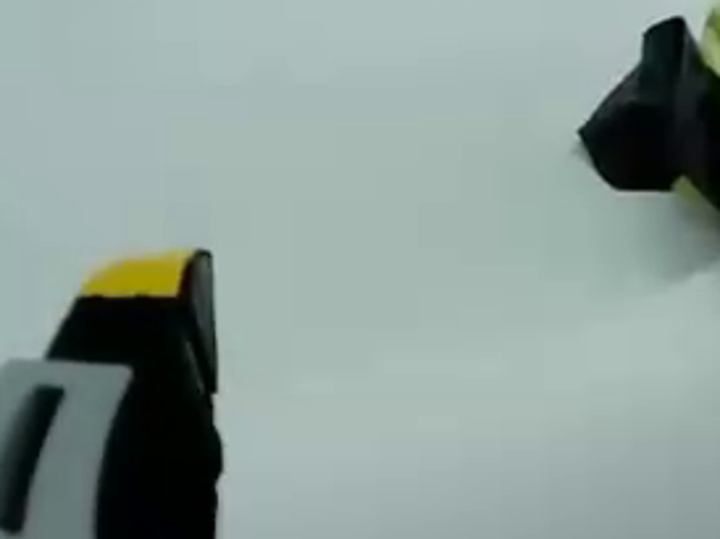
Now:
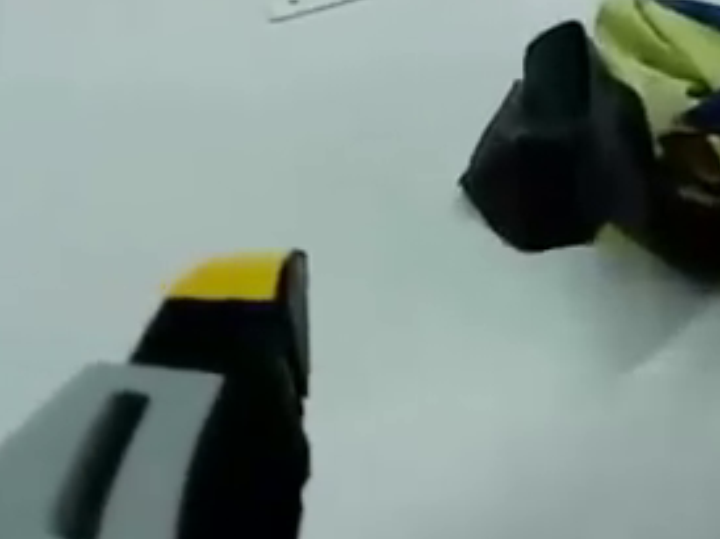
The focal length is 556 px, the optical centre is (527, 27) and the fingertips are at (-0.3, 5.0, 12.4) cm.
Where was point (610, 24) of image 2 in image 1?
[718, 26]
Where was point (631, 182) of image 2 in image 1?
[699, 144]
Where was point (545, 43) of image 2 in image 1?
[657, 32]
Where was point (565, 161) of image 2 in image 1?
[659, 125]
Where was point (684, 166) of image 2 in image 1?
out of view
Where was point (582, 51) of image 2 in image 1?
[679, 39]
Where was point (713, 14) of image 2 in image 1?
out of view
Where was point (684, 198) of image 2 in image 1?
out of view
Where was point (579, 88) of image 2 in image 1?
[674, 68]
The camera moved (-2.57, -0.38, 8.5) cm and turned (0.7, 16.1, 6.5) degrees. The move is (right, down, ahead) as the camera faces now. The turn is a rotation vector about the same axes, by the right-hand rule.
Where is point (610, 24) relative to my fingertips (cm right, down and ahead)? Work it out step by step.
In image 1: (718, 26)
Lens distortion: too large to triangulate
Depth ≈ 35.0 cm
Right of the camera = (x − centre x) × depth / focal length = (610 − 527) × 35.0 / 556 = 5.2 cm
Down from the camera = (y − centre y) × depth / focal length = (24 − 27) × 35.0 / 556 = -0.2 cm
From the fingertips = (right, down, depth) − fingertips = (5.2, -0.2, 35.0) − (-0.3, 5.0, 12.4) = (5.5, -5.2, 22.6) cm
Between the fingers? no
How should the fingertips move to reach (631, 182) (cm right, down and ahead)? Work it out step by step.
In image 1: (699, 144)
Lens distortion: too large to triangulate
Depth ≈ 23.2 cm
Right of the camera ≈ 4.5 cm
Down from the camera ≈ 6.7 cm
From the fingertips = (right, down, depth) − fingertips = (4.5, 6.7, 23.2) − (-0.3, 5.0, 12.4) = (4.8, 1.7, 10.8) cm
Between the fingers? no
